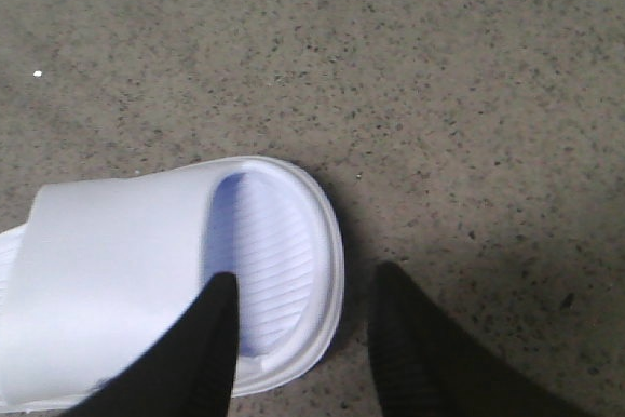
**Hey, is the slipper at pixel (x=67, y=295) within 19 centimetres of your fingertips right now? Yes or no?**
Yes.

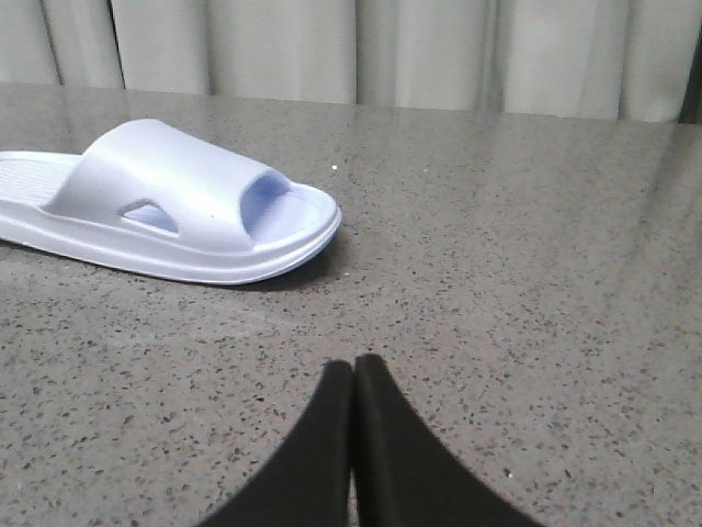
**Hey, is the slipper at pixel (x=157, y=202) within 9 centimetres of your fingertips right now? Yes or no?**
No.

